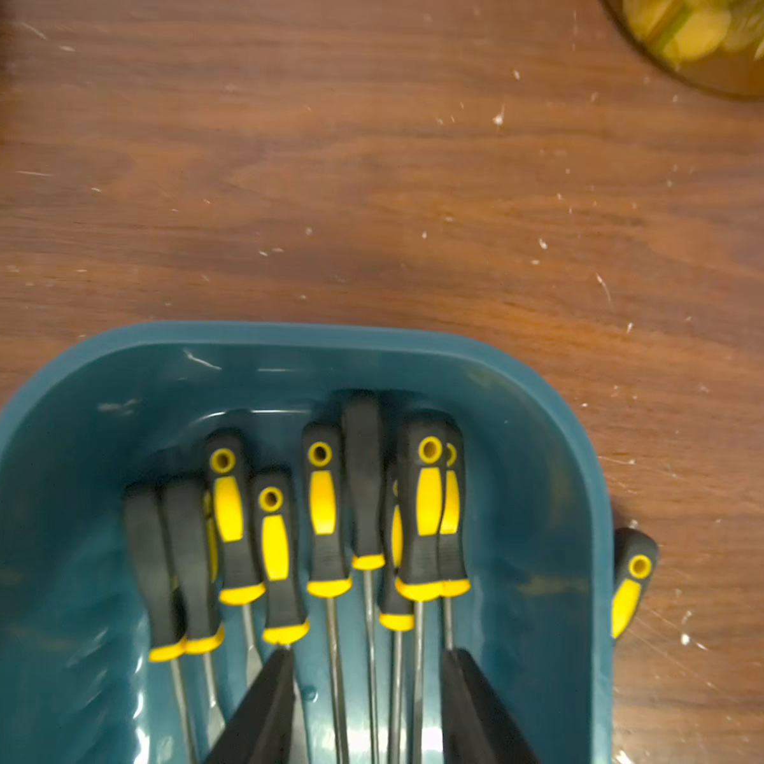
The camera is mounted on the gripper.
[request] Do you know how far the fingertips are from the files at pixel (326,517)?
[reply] 6.5 cm
